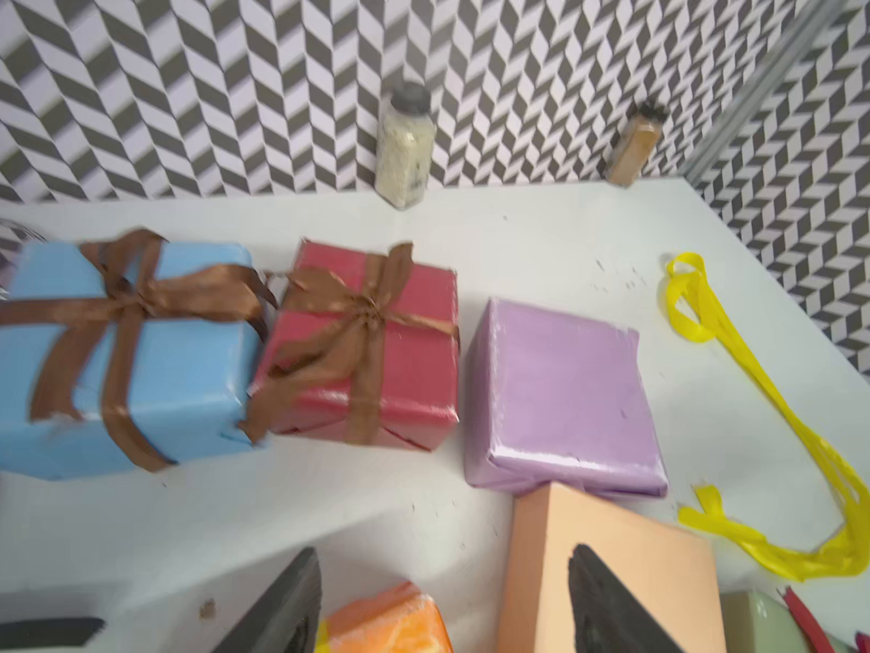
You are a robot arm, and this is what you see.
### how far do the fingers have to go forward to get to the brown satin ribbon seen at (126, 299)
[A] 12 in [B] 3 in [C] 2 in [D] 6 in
D

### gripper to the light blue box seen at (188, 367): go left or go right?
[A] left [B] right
A

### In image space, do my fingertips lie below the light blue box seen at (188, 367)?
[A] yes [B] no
A

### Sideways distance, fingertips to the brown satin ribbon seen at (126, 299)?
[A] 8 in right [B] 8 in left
B

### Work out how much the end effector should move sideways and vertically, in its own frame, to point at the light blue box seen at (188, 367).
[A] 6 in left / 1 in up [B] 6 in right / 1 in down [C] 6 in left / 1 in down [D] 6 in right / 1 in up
C

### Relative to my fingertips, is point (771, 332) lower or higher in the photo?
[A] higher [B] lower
A

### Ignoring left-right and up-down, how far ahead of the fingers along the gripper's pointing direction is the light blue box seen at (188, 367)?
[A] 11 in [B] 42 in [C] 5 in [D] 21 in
C

